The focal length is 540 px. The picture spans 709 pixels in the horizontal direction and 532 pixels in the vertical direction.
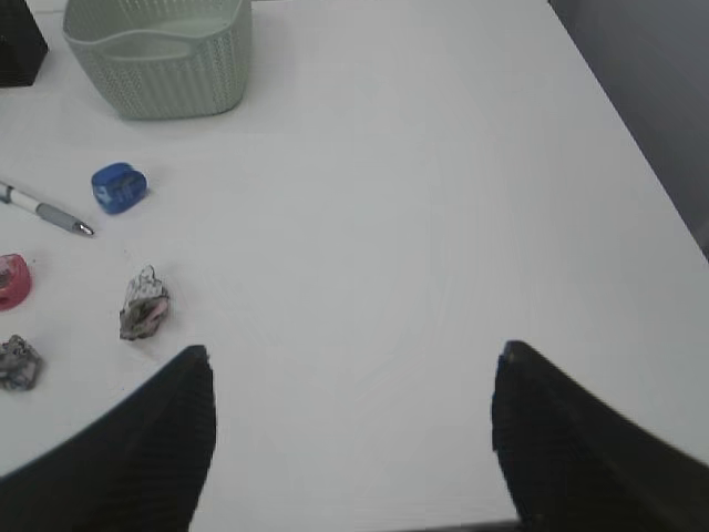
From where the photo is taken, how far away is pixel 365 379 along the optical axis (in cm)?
35.8

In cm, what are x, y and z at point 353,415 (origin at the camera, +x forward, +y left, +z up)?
(34.4, 0.2, -10.7)

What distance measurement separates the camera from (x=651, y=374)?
36.0cm

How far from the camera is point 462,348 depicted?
372 mm

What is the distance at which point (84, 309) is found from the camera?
393 mm

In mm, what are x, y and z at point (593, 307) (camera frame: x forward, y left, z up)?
(391, -169, -44)

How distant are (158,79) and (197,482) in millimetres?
438

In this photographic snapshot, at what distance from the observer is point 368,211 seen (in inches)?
17.69

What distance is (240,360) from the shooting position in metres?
0.367

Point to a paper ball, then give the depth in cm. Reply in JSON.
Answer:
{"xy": [145, 303], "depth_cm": 36.4}

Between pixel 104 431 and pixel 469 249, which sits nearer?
pixel 104 431

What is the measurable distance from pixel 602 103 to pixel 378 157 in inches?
9.07

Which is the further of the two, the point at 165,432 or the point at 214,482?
the point at 214,482

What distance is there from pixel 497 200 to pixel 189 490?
0.393 meters

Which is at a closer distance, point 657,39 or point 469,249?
point 469,249

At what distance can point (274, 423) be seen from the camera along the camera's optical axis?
34.1cm

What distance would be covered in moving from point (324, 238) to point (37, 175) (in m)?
0.262

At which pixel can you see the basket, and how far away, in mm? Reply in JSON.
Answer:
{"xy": [161, 45], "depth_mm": 449}

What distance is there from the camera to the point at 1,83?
554 millimetres
